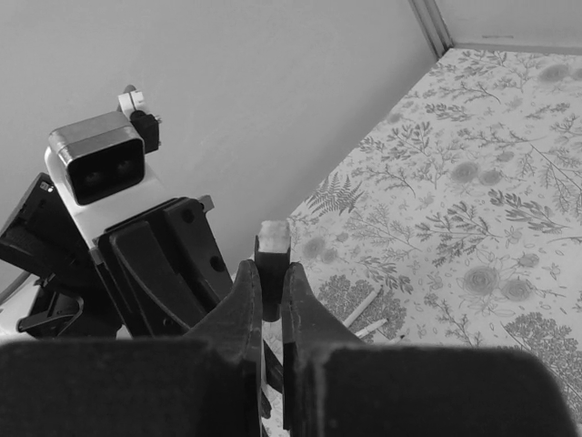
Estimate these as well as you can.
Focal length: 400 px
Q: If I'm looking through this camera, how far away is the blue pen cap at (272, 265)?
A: 13.5 cm.
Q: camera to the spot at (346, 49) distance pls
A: 74.7 cm.
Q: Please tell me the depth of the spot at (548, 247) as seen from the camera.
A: 45.5 cm.
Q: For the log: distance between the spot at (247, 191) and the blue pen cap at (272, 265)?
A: 64.6 cm.
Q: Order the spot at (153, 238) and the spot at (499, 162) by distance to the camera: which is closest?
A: The spot at (153, 238).
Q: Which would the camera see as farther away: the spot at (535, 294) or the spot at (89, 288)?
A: The spot at (535, 294).
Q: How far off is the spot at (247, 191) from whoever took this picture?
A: 77.2 cm.
